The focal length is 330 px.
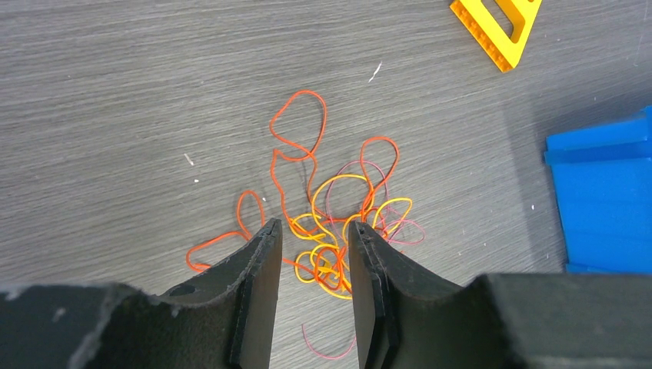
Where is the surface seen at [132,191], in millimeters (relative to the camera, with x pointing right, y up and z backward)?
(-146, -5, -250)

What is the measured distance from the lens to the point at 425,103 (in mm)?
335

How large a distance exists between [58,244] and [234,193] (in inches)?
4.99

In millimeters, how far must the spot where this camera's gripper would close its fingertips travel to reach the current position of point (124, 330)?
118

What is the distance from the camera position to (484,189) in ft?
1.172

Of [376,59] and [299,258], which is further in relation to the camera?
[376,59]

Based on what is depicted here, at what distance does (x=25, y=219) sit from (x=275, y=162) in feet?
0.590

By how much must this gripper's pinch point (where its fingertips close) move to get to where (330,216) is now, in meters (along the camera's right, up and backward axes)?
(0.008, -0.010, -0.151)

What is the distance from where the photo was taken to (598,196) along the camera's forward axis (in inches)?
13.50

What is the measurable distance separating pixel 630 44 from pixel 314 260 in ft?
1.677

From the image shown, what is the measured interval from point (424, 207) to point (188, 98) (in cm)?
23.8

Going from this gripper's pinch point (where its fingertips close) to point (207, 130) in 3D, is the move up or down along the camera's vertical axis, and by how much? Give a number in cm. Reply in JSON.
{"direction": "up", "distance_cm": 6.3}

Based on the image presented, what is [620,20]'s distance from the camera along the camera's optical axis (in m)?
0.436

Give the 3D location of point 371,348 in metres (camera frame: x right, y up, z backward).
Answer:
(0.012, -0.042, -0.085)

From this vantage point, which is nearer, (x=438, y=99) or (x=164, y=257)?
(x=164, y=257)

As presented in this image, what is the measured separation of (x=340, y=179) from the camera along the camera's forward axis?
0.304 m

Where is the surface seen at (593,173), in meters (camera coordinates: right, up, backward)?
(0.278, 0.012, -0.342)

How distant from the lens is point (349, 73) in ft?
1.014

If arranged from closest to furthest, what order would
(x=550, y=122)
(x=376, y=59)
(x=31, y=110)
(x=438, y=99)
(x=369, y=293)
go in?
(x=369, y=293), (x=31, y=110), (x=376, y=59), (x=438, y=99), (x=550, y=122)

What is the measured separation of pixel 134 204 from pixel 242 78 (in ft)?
0.430

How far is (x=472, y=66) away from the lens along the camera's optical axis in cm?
35.5

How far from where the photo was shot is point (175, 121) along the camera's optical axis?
260mm

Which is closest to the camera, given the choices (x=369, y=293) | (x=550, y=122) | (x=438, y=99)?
(x=369, y=293)

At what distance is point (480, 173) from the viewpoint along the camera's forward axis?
0.356 metres

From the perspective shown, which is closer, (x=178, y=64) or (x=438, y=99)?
(x=178, y=64)

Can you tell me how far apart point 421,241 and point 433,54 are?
0.192 metres

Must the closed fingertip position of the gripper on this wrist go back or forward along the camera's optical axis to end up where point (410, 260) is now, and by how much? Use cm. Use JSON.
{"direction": "back", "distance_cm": 5.2}
